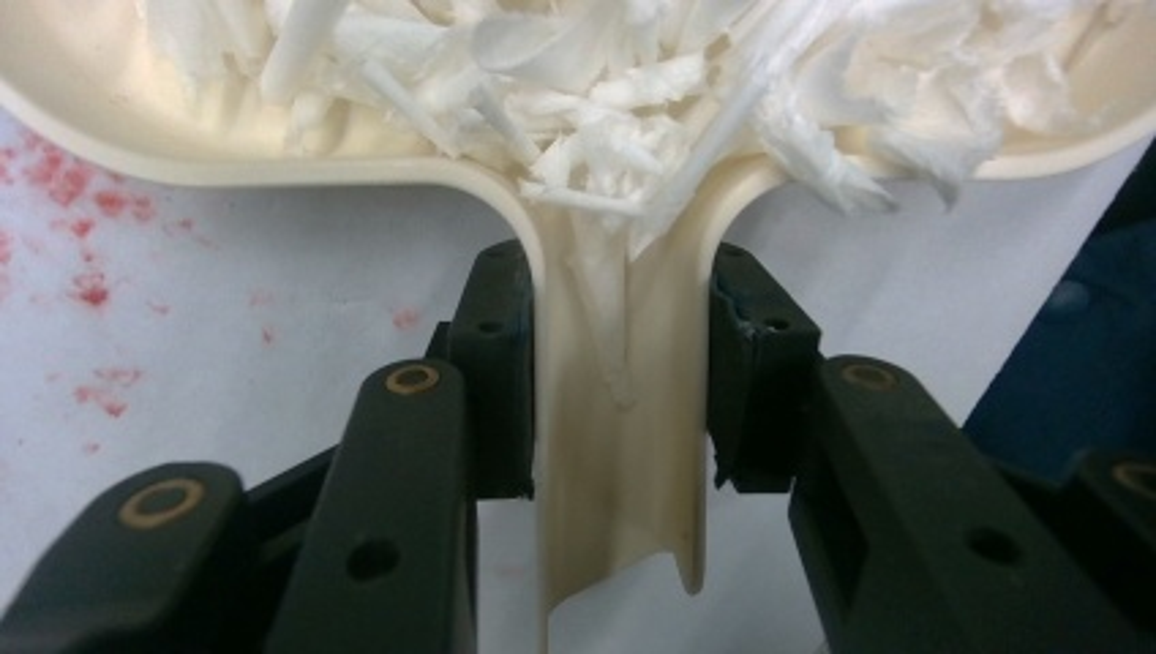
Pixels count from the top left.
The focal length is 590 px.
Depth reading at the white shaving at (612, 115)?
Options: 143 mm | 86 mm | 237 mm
86 mm

